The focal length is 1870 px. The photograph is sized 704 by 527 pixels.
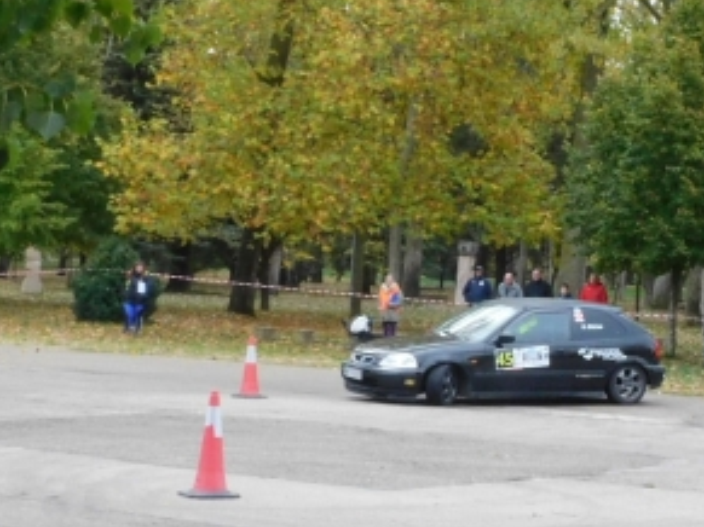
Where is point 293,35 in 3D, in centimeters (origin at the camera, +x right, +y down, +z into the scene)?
(-131, -521, 4296)

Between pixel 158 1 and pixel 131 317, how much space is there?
1464cm

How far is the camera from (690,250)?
112 feet

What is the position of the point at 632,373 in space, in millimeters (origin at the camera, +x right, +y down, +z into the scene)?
(3870, 1521, 25588)

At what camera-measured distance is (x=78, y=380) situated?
83.4 feet

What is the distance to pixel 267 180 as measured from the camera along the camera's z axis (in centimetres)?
4044

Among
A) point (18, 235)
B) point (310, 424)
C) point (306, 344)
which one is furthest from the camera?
point (18, 235)

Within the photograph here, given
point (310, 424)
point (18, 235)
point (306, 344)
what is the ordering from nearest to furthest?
point (310, 424) → point (306, 344) → point (18, 235)

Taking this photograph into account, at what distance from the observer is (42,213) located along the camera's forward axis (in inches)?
1827

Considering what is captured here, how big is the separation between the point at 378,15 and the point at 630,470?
75.3ft

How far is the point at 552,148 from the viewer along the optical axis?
51.0 m

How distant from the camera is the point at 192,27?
42.7 metres

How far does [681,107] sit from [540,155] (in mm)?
10189

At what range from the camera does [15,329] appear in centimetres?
3970

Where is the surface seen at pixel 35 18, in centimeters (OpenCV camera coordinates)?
(-121, -94, 731)

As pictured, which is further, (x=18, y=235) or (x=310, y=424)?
(x=18, y=235)

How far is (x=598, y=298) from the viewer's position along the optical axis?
124 feet

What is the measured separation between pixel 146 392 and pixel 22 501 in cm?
958

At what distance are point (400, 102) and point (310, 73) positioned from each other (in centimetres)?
203

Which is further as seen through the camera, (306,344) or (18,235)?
(18,235)

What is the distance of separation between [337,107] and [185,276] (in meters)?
23.1

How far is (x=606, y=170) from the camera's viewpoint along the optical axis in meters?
35.6
